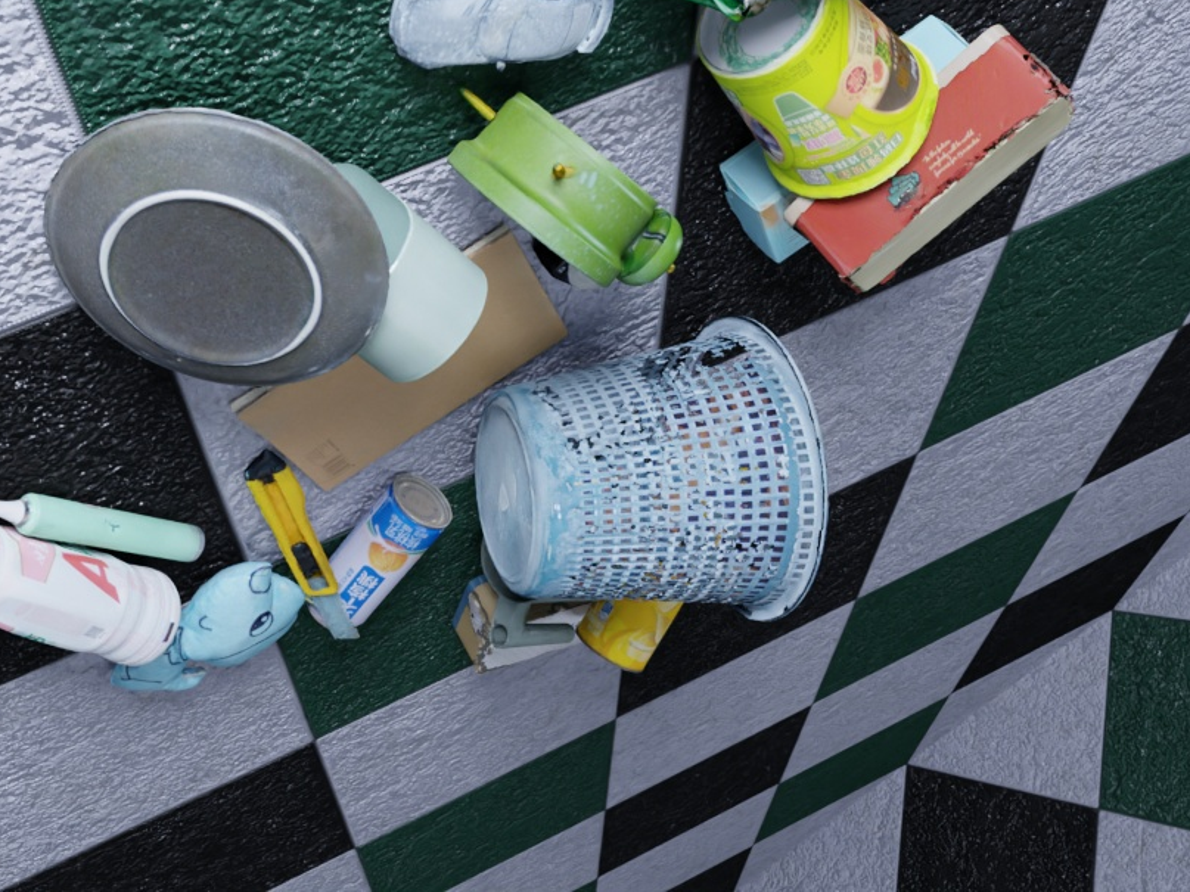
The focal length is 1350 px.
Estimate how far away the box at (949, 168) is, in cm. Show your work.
Opposite edges: (825, 259), (1044, 63)
True span ≈ 18.2 cm
Span in the image = sqrt((1044 - 825)^2 + (259 - 63)^2) = 294 px
Distance = focal length * true span / span in the image = 1350 * 18.2 / 294 = 83.6 cm
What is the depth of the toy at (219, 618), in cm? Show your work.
Opposite edges: (130, 690), (267, 562)
True span ≈ 14.1 cm
Span in the image = sqrt((267 - 130)^2 + (690 - 562)^2) = 187 px
Distance = focal length * true span / span in the image = 1350 * 14.1 / 187 = 101.8 cm
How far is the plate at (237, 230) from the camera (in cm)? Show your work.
Opposite edges: (47, 245), (386, 248)
True span ≈ 17.1 cm
Span in the image = sqrt((386 - 47)^2 + (248 - 245)^2) = 339 px
Distance = focal length * true span / span in the image = 1350 * 17.1 / 339 = 68.1 cm
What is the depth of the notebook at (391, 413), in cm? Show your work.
Opposite edges: (270, 445), (536, 272)
True span ≈ 21.5 cm
Span in the image = sqrt((536 - 270)^2 + (445 - 272)^2) = 317 px
Distance = focal length * true span / span in the image = 1350 * 21.5 / 317 = 91.6 cm
